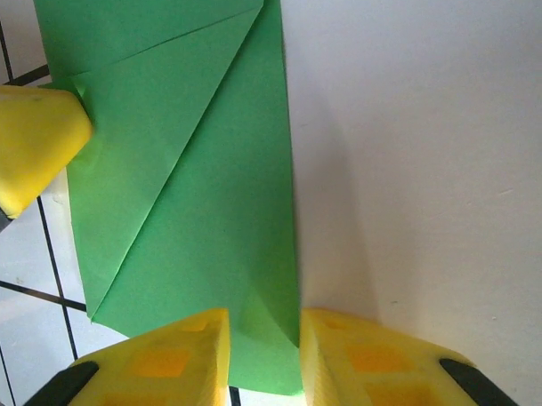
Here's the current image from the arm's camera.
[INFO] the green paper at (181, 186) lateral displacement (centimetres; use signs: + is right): -2.5
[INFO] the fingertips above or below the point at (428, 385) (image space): above
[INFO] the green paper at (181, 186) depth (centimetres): 10.5
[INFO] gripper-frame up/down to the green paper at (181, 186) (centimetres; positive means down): -2.8
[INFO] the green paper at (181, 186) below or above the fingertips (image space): above
